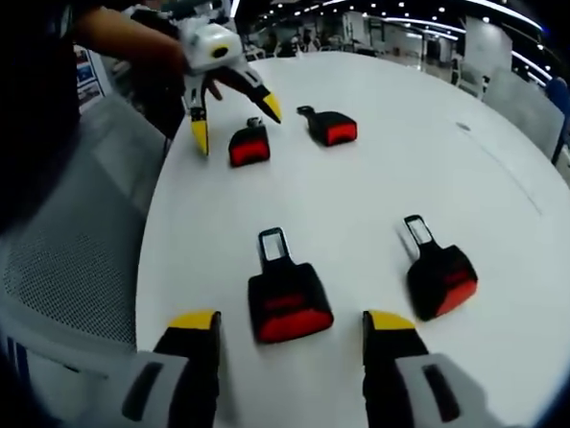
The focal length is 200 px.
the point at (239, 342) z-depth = 4.7 inches
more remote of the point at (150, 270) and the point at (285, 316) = The point at (150, 270)
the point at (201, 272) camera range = 6.4 inches
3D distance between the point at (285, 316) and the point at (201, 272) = 3.7 inches
